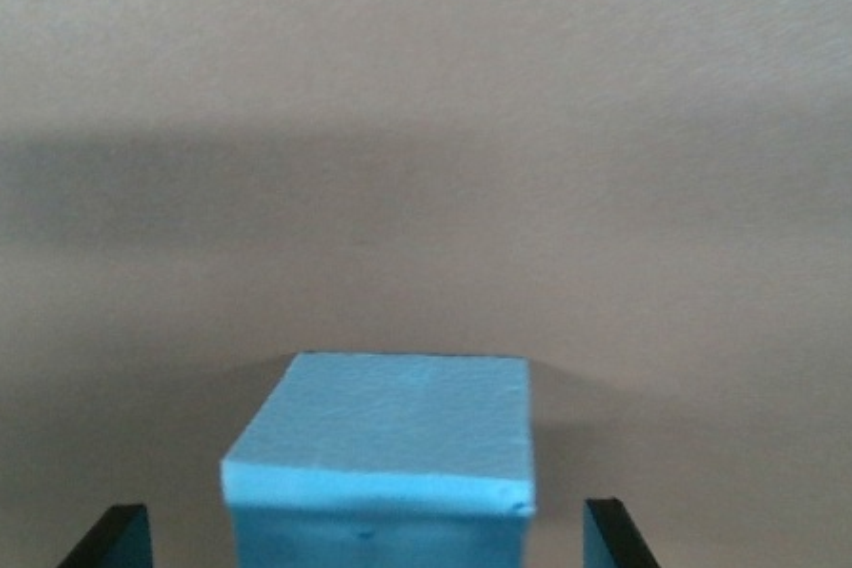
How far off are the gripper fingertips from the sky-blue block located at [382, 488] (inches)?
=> 1.7 inches
